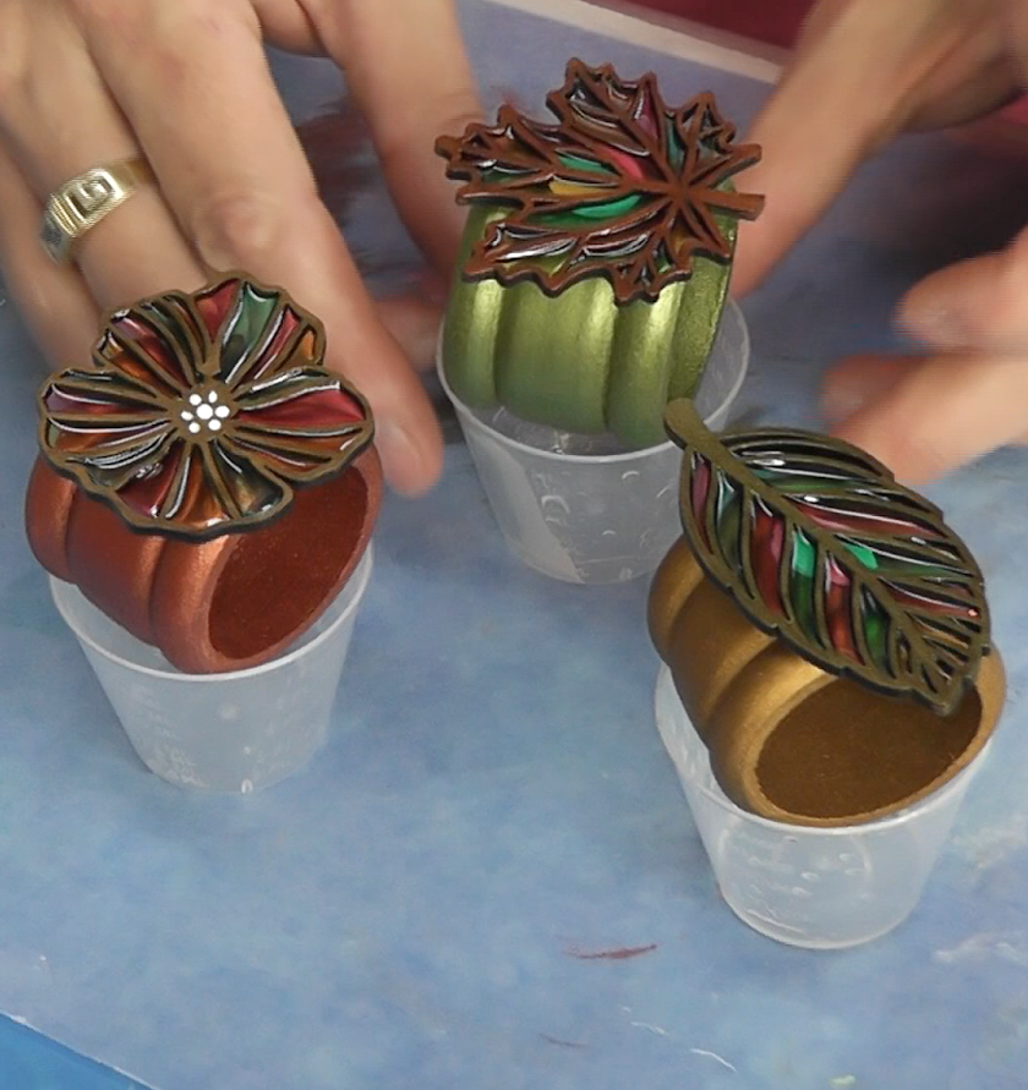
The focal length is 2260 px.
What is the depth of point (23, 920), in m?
0.277
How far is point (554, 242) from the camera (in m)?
0.278
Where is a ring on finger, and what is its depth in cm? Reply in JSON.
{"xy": [88, 203], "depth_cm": 32.2}
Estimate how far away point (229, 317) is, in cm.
26.8
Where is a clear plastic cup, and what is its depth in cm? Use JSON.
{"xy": [810, 858], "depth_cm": 26.9}
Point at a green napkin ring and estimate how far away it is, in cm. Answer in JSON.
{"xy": [595, 255], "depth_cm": 27.7}
